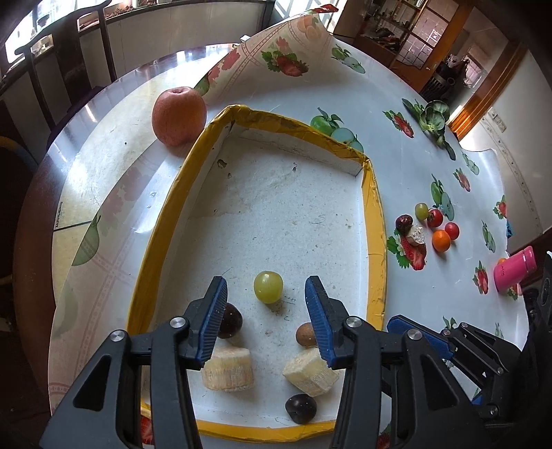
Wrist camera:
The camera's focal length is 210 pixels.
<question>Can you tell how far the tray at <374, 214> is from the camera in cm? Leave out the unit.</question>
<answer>20.7</answer>
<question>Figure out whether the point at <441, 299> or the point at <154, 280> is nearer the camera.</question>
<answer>point at <154, 280></answer>
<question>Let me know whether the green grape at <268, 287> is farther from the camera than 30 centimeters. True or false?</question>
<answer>false</answer>
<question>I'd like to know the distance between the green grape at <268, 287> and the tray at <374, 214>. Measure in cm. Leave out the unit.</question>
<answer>13.7</answer>
